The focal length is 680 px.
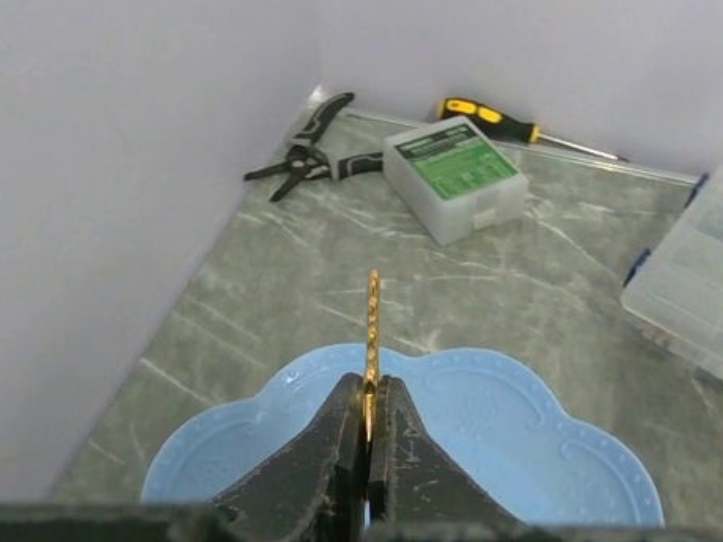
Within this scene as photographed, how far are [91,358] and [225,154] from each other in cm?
20.9

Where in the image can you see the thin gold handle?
(373, 311)

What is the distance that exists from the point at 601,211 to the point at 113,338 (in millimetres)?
415

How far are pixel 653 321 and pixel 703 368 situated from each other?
57 millimetres

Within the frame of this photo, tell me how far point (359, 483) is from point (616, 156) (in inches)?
26.25

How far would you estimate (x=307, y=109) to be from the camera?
0.71m

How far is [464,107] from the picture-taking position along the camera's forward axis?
0.69 metres

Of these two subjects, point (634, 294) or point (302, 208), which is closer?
point (634, 294)

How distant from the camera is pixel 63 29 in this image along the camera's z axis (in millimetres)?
377

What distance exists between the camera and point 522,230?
1.907 ft

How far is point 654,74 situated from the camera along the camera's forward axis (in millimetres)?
617

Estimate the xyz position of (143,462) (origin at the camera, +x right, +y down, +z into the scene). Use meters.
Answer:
(-0.138, 0.123, 0.436)

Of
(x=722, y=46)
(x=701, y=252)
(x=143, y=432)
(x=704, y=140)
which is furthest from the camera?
(x=704, y=140)

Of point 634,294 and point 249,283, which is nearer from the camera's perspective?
point 634,294

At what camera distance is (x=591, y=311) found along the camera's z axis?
0.52 meters

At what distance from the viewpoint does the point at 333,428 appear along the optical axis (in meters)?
0.11

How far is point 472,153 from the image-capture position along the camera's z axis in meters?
0.58

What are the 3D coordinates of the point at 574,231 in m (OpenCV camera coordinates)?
(0.185, -0.033, 0.579)
